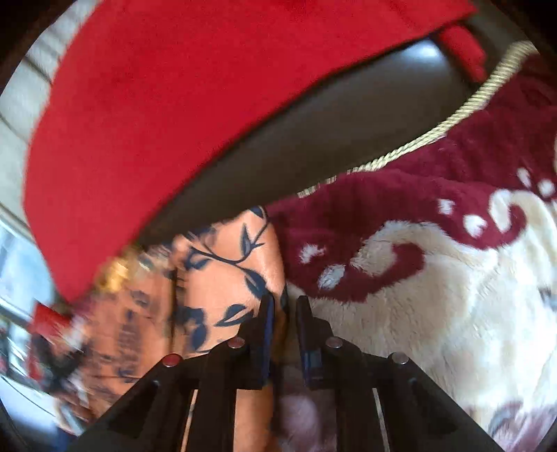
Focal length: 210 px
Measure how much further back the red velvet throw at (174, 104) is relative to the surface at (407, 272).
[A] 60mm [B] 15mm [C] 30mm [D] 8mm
[C]

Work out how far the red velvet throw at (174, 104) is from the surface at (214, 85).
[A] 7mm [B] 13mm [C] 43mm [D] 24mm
[C]

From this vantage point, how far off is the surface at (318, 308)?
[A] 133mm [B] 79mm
[A]

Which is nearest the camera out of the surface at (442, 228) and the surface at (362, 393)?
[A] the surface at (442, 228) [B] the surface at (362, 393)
[B]

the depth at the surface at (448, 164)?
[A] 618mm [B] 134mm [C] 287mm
[B]

